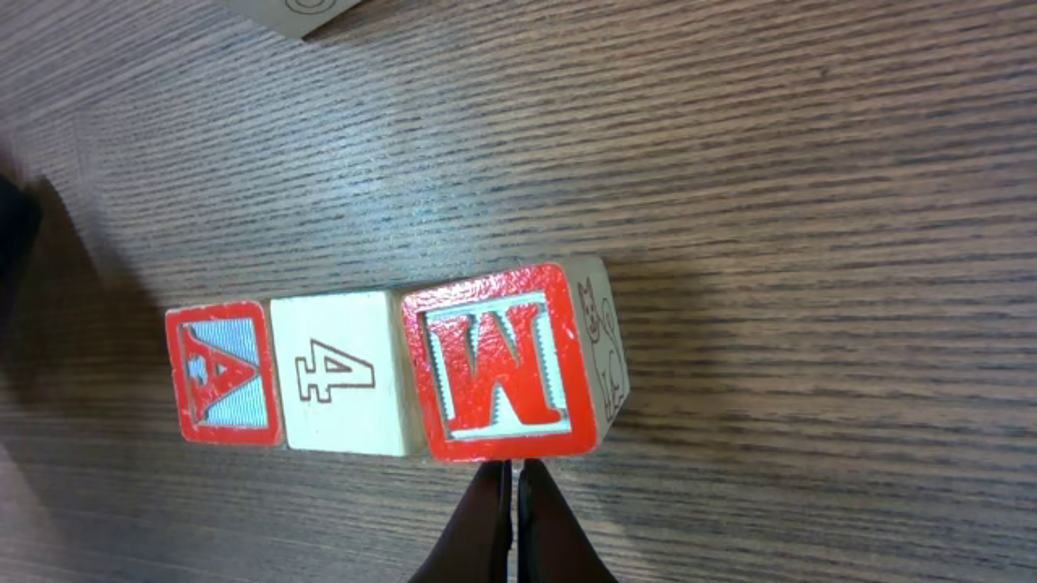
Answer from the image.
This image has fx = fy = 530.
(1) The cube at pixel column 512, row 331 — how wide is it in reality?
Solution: 3.8 cm
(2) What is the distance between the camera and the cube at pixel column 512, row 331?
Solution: 8.1 cm
